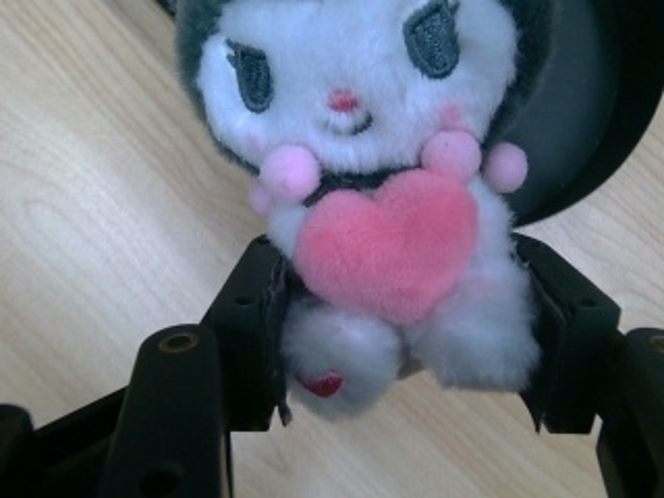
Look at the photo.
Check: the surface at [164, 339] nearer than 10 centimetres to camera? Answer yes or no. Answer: Yes.
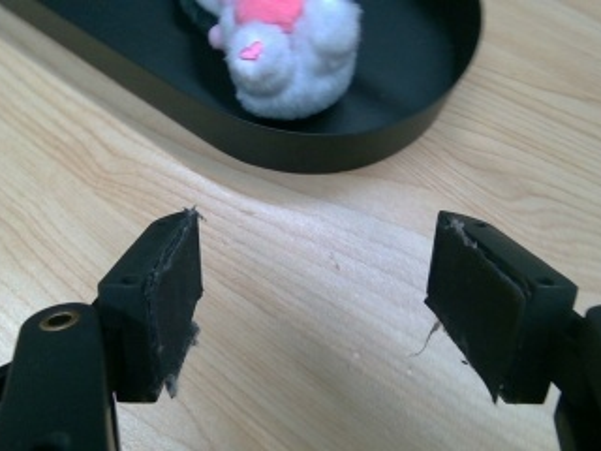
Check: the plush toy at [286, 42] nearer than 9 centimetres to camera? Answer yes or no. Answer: No.
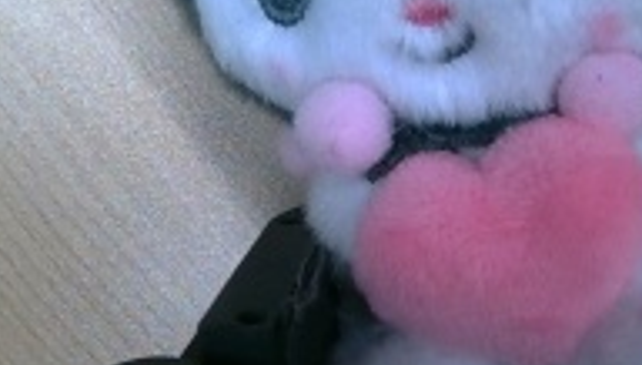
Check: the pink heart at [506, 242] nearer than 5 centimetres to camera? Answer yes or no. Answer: No.
